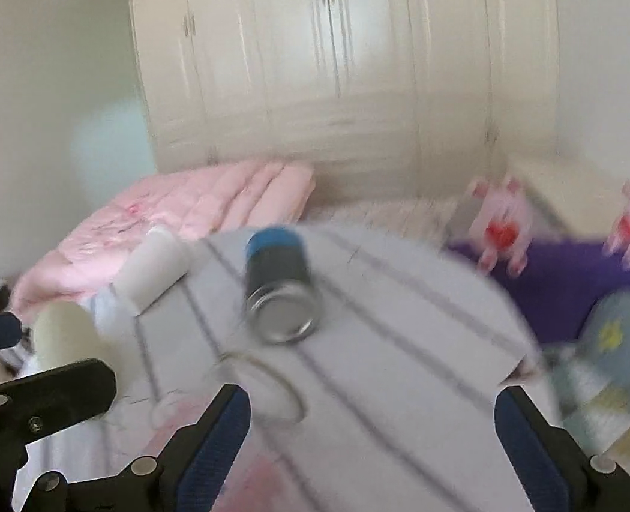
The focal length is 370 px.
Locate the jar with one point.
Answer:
(257, 393)

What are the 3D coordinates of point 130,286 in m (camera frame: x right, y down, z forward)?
(-0.205, 0.028, 0.373)

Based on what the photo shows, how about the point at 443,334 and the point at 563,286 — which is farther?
the point at 563,286

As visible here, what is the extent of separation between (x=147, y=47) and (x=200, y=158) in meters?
0.83

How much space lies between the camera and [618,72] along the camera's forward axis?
94.7cm

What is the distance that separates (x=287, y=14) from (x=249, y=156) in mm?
851

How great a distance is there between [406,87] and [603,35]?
1.04m

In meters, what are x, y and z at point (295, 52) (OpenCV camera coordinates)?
(-0.139, -1.088, 1.772)

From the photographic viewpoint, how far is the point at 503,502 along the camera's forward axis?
151mm

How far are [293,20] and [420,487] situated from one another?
2059mm

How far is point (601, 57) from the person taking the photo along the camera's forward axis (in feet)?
3.41

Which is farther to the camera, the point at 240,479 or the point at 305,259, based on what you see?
the point at 305,259

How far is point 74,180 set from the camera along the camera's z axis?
101.40 inches

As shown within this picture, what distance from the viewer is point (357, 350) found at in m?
0.29

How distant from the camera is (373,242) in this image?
0.43 m

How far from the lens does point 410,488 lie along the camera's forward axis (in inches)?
6.88

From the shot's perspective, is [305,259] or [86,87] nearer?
[305,259]

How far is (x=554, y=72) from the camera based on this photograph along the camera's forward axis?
150.3cm
